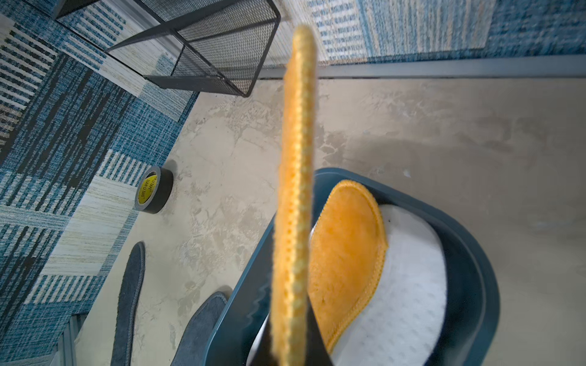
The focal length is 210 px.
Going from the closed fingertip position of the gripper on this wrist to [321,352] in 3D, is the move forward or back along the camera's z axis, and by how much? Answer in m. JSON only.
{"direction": "back", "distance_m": 0.035}

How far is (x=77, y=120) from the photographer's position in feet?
1.544

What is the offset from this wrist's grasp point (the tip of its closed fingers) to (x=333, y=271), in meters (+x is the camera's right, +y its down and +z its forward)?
(0.042, 0.031, 0.106)

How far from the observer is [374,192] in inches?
6.96

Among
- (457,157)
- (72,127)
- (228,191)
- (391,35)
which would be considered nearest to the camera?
(457,157)

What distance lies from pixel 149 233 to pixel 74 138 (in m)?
0.268

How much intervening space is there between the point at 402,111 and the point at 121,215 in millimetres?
720

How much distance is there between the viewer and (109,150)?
52.5cm

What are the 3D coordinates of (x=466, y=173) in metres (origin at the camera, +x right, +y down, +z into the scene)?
(0.164, -0.007, 0.190)

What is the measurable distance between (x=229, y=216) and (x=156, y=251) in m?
0.219

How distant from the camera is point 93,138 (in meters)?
0.497

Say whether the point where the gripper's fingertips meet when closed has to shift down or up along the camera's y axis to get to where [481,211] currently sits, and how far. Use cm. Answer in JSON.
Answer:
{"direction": "up", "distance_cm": 2.6}

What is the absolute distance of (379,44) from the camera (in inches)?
10.95

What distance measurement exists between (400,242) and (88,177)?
2.248 ft

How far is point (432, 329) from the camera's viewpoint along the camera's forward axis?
14.7 cm

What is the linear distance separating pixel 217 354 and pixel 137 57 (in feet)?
2.074

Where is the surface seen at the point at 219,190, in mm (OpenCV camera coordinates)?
(-130, 16, 383)

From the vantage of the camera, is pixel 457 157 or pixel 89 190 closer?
pixel 457 157

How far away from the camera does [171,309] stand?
13.88 inches

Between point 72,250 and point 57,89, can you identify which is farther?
point 72,250

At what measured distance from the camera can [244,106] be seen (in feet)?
1.406

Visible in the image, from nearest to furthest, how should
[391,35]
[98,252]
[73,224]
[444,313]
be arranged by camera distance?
[444,313] < [391,35] < [73,224] < [98,252]

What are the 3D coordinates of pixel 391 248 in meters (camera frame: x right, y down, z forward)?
(0.086, 0.053, 0.174)

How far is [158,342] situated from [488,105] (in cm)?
54.0

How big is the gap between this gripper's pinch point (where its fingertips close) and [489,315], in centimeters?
11.4

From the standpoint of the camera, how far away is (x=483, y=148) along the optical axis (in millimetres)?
190

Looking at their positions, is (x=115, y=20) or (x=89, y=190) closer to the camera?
(x=115, y=20)
